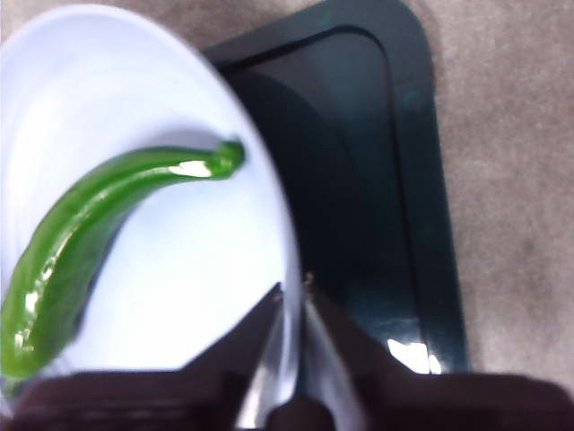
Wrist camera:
(1) distance camera the surface at [162, 237]
I need it in centimetres. Round it. Answer in a sentence.
Solution: Looking through the camera, the surface at [162, 237] is about 17 cm away.
(2) I need to know: is the surface at [305, 382] nearer the camera than the surface at [527, 66] is? Reply YES or NO.
Solution: NO
(3) How far from the camera would you say the surface at [101, 191] is in centimetres? Round it. Answer in a sentence.
Solution: The distance from the camera to the surface at [101, 191] is 16 cm.
(4) Measure the straight-line distance from the surface at [305, 382] to the surface at [449, 200]. I need it in centimetres. Round it. Answer in a sentence.
Solution: The distance separating the surface at [305, 382] and the surface at [449, 200] is roughly 8 cm.
(5) How far back from the lens is the surface at [45, 209] in centimetres? Round it. Answer in a sentence.
Solution: From the viewpoint of this photo, the surface at [45, 209] is 20 cm away.
(6) Please report the distance between the lens and the surface at [377, 154]. I need it in centimetres. Round it. Answer in a sentence.
Solution: From the look of it, the surface at [377, 154] is 14 cm from the camera.
